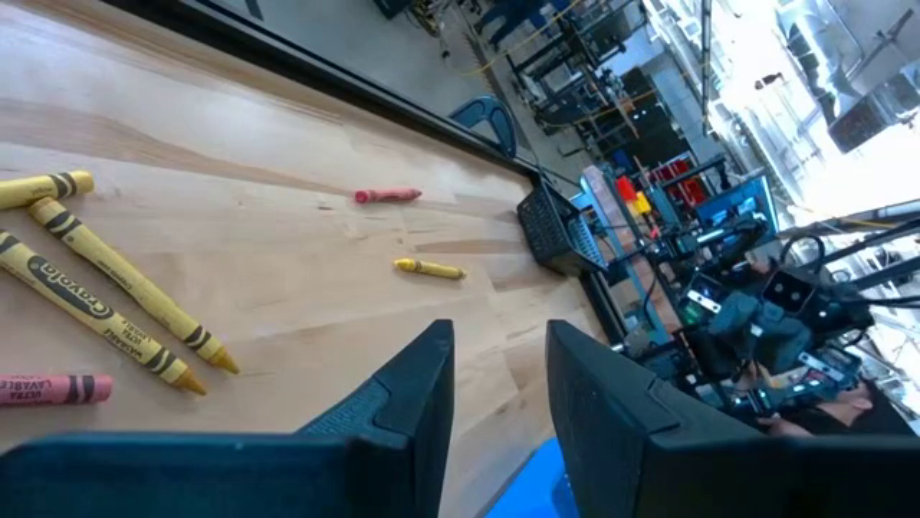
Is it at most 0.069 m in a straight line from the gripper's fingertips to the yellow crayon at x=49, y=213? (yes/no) no
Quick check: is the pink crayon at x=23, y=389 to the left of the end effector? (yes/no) yes
